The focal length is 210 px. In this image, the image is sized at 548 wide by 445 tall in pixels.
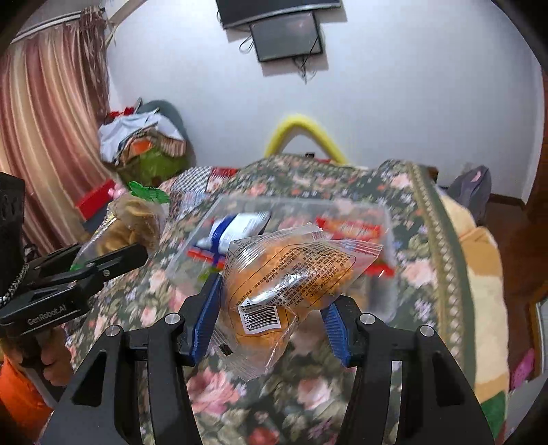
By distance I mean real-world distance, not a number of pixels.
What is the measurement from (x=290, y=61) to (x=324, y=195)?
1087 mm

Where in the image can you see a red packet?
(349, 226)

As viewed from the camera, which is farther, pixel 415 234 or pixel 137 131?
pixel 137 131

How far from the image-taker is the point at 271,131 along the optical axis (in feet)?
4.409

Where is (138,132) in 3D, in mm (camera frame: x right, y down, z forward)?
(-920, -669, 1189)

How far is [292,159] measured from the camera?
0.686 meters

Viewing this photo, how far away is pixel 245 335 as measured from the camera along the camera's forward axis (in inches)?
3.54

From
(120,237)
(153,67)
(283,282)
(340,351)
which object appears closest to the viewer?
(340,351)

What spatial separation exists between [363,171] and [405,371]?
0.622 metres

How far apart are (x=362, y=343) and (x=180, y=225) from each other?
0.492 metres

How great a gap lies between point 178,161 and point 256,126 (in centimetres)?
66.4

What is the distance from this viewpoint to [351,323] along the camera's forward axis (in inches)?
2.78

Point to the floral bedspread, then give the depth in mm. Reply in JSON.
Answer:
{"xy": [404, 270], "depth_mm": 247}

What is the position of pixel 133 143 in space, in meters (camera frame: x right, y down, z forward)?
(-0.935, -0.581, 1.169)

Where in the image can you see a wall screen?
(286,36)

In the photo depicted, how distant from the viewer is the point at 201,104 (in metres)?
1.330

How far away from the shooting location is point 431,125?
0.924 meters

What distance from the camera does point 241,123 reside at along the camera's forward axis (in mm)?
1360

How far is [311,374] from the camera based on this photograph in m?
0.173

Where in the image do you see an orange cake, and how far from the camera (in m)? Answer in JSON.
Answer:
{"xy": [291, 270], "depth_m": 0.090}

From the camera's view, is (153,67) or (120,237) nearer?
(120,237)

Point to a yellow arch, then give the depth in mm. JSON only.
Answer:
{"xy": [302, 124], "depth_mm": 1233}

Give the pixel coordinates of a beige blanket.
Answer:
(480,274)
